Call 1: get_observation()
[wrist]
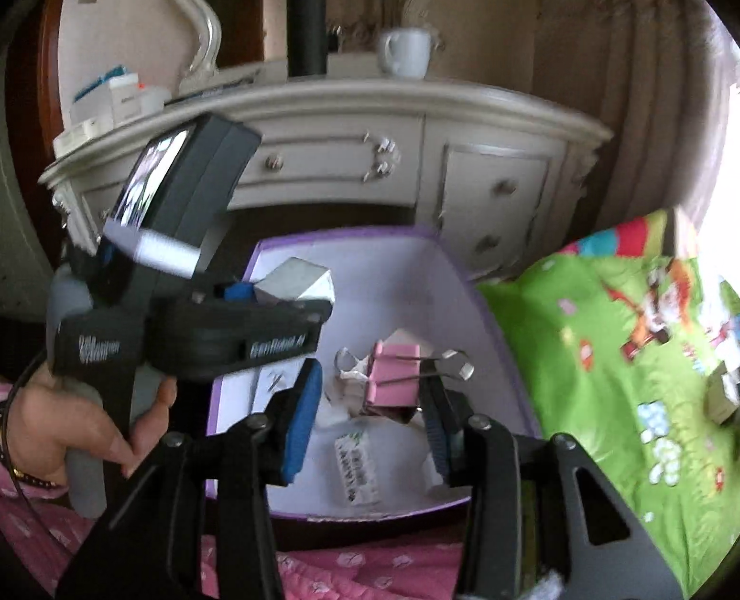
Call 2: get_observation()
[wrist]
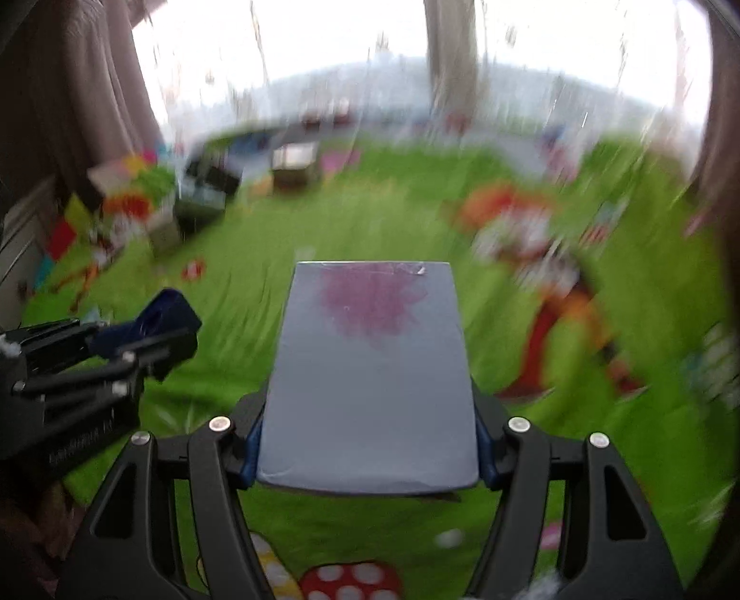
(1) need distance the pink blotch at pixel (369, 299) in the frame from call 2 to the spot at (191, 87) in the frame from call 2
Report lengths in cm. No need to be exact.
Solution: 74 cm
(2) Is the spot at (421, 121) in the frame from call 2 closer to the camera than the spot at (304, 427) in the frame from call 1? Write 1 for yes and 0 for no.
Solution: 0
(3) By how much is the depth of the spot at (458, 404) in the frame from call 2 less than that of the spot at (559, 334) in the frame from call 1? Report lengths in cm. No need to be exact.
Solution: 13 cm
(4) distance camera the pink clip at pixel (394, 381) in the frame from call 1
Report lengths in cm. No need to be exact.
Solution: 11 cm
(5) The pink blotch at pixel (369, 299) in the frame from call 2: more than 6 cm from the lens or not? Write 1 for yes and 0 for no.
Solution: 1
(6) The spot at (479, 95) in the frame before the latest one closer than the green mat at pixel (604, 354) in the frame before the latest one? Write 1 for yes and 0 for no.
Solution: 0
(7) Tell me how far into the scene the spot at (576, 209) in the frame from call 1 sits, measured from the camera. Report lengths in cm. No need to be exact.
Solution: 46 cm
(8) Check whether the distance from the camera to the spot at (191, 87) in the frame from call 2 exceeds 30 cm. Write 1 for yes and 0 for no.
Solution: 1
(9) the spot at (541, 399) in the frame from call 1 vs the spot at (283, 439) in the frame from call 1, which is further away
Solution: The spot at (541, 399) in the frame from call 1
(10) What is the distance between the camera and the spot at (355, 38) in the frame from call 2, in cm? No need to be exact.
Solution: 37 cm
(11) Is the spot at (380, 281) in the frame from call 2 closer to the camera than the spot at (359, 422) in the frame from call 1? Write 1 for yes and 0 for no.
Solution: 1
